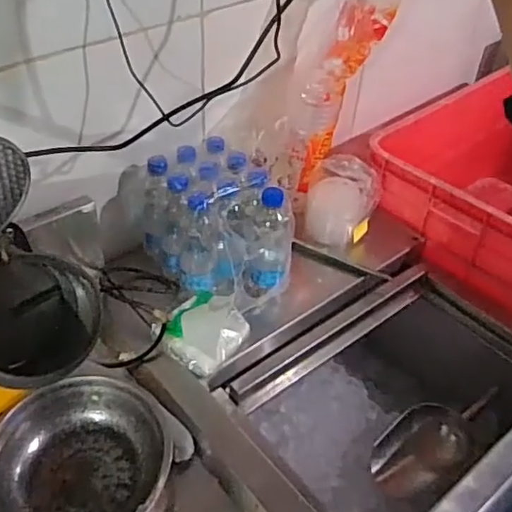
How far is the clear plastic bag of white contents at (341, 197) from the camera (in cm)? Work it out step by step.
Endpoints: (339, 154), (339, 251)
Real size ≈ 16.4 cm
Size in the image = 251 − 154 = 97 px
Focal length ≈ 560 px
Distance = focal length × real size ÷ size in the image = 560 × 16.4 ÷ 97 = 94.7 cm
